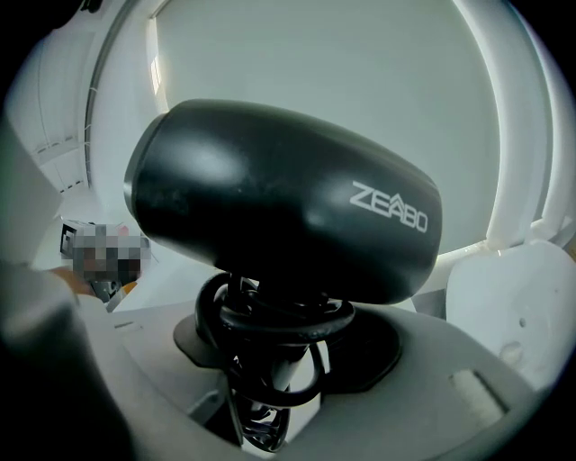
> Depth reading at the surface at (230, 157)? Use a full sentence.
The surface at (230, 157) sits 0.050 m from the camera.
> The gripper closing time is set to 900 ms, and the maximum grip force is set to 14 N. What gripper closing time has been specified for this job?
900 ms
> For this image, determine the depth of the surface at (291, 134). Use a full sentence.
The surface at (291, 134) sits 0.054 m from the camera.
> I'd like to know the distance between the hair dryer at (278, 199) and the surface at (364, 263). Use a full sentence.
Going straight from the hair dryer at (278, 199) to the surface at (364, 263) covers 0.052 m.
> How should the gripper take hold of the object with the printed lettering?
Grip the body gently, minding the cord.
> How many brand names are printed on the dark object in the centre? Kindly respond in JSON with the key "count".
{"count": 1}
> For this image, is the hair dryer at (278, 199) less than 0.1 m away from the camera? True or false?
True.
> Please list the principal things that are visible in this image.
A dark appliance with a cord, a pale surface beneath it, and a pixelated patch in the background are visible.
